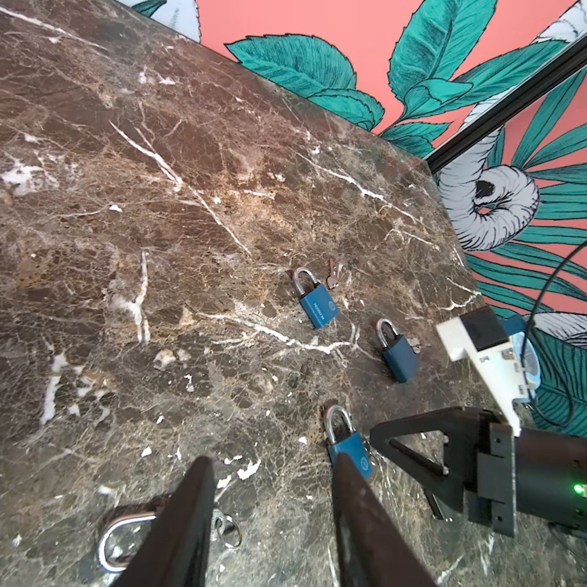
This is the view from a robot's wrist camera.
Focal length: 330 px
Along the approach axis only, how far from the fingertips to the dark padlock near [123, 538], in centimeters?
5.0 centimetres
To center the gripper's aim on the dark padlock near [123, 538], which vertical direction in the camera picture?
down
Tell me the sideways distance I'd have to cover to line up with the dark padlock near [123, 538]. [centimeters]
left: 8.4 centimetres
